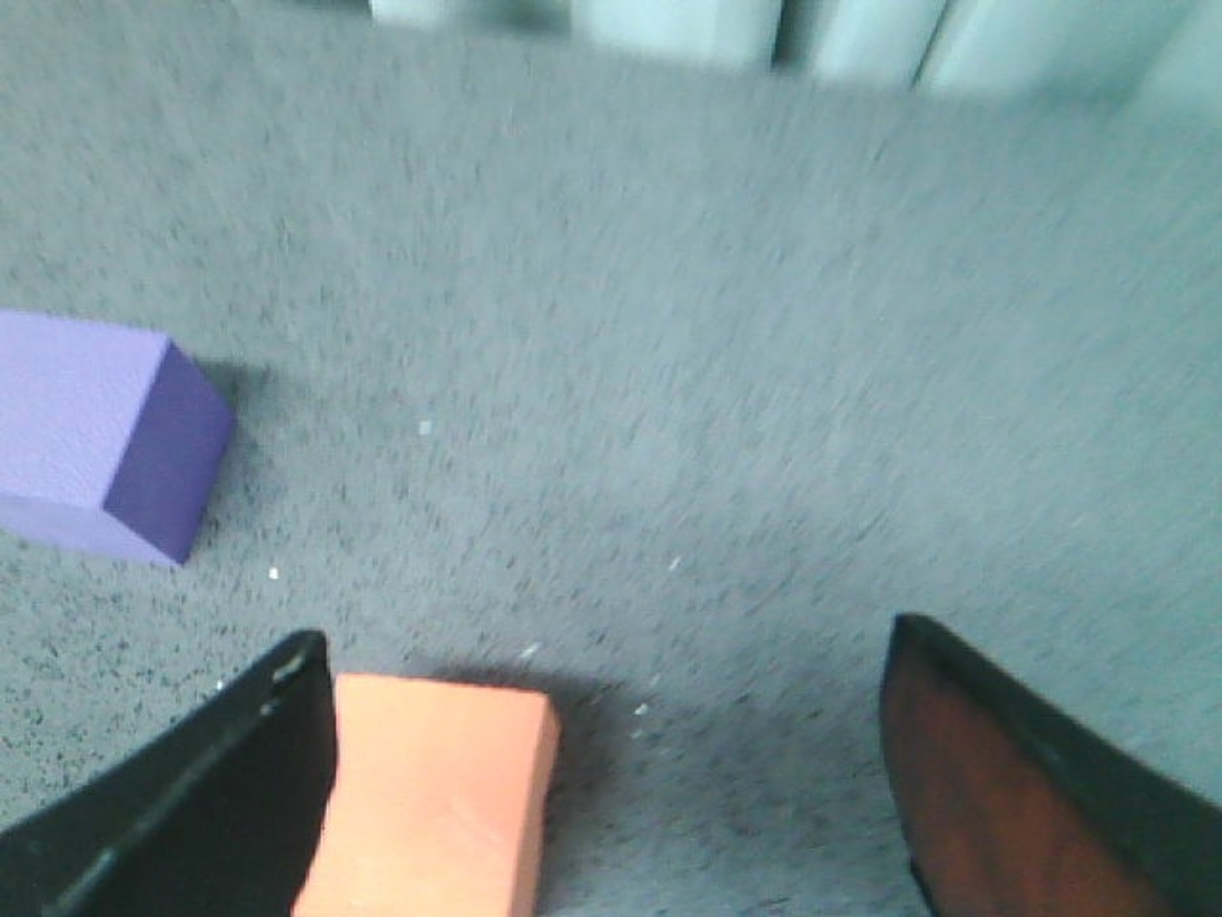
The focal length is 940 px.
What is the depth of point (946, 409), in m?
0.36
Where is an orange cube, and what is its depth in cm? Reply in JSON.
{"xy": [436, 791], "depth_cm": 24.8}
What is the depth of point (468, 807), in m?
0.25
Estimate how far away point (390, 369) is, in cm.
37.0
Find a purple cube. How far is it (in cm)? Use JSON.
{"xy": [96, 461], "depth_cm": 28.6}
